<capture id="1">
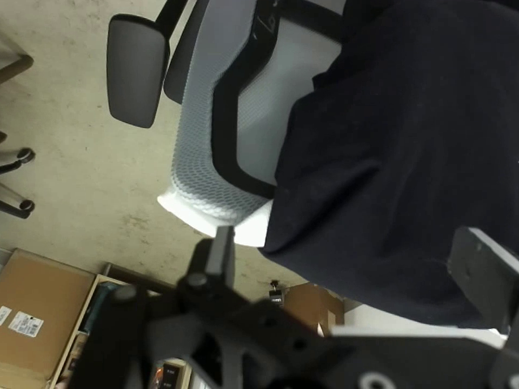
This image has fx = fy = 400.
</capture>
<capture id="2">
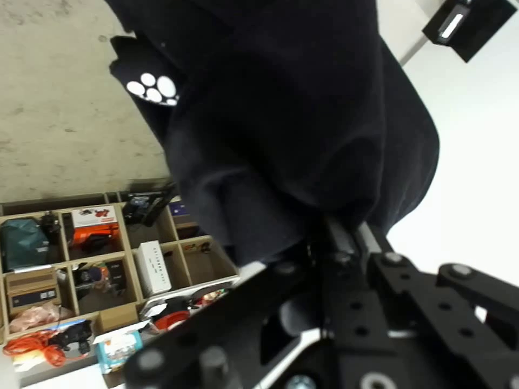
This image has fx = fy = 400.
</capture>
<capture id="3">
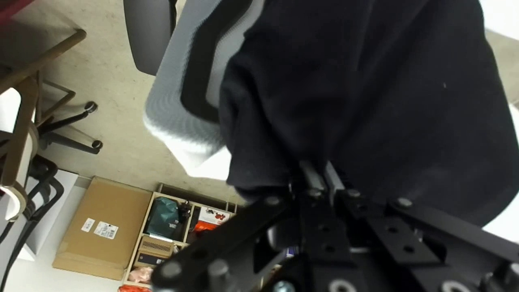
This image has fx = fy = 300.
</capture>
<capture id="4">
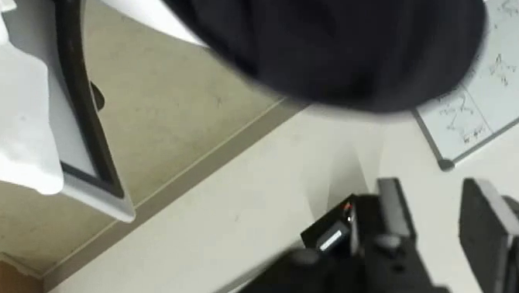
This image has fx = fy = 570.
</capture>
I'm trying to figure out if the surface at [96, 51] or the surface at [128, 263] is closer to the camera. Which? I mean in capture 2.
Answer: the surface at [96, 51]
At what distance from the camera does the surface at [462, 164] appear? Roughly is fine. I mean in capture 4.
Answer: approximately 160 centimeters
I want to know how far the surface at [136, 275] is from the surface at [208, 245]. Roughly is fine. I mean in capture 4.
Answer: approximately 39 centimeters
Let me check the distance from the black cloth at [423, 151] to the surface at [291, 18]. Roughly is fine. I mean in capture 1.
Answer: approximately 45 centimeters
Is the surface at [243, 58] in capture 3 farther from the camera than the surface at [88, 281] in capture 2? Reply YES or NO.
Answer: NO
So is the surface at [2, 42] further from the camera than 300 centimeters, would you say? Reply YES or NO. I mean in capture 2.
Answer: NO
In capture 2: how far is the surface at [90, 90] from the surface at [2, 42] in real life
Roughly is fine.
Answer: approximately 47 centimeters
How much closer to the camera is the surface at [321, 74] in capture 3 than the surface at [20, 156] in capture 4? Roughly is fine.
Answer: 34 centimeters
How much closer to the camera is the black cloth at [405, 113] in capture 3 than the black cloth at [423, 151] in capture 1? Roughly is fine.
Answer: 4 centimeters
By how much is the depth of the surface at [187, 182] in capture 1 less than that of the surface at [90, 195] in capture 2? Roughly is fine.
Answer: 270 centimeters
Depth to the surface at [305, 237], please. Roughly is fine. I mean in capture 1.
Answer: approximately 23 centimeters
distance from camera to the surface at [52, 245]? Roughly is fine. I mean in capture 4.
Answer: approximately 283 centimeters
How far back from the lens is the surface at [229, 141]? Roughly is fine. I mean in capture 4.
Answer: approximately 242 centimeters
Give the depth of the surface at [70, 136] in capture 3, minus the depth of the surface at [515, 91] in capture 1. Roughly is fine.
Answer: 208 centimeters
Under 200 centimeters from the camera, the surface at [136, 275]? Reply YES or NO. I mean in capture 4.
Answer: NO
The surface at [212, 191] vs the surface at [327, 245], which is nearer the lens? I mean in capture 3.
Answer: the surface at [327, 245]
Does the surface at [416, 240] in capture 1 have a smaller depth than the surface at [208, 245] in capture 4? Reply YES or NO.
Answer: YES
